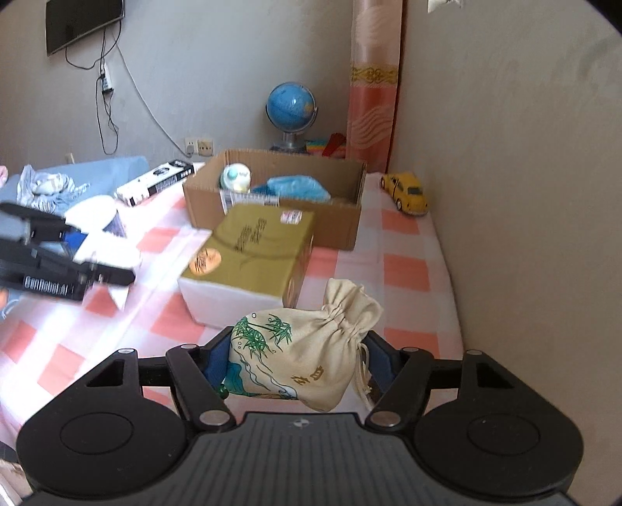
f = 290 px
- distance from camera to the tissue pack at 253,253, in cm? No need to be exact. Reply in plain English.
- Approximately 25 centimetres.
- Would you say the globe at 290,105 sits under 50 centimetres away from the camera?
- No
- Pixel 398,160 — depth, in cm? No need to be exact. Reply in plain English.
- About 75 centimetres from the camera.
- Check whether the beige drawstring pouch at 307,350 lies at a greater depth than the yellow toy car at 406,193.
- No
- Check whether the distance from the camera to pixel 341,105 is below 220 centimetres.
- Yes
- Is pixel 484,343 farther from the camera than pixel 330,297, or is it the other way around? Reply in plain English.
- Farther: pixel 484,343
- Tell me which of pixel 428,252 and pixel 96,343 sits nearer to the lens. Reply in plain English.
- Pixel 96,343, it seems.
